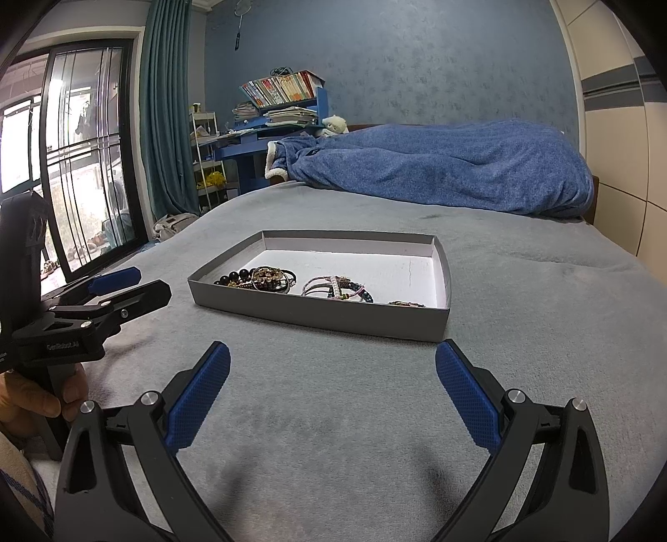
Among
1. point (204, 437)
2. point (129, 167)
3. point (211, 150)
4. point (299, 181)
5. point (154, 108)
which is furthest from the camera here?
point (211, 150)

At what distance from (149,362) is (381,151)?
3.498 feet

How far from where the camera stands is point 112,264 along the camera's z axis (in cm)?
152.4

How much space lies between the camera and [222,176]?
2.100 meters

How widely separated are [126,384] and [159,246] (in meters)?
0.437

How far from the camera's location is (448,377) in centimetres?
9.5

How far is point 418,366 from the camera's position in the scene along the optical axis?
191 mm

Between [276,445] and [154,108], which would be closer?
[276,445]

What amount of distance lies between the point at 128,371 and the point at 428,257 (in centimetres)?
40.9

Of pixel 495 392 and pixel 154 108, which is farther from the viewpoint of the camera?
pixel 154 108

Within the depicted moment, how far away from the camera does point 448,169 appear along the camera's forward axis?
823 mm

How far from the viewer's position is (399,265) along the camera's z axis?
0.352 meters

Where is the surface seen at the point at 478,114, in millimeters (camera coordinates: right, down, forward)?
(986, -1059, 1249)

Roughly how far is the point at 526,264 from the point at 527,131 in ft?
2.778

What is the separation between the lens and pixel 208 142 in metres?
1.480

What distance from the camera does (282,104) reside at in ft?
5.002

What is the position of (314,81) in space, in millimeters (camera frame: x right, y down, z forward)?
(-114, -1343, 1424)

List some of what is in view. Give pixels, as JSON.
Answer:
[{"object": "window", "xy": [63, 167]}]
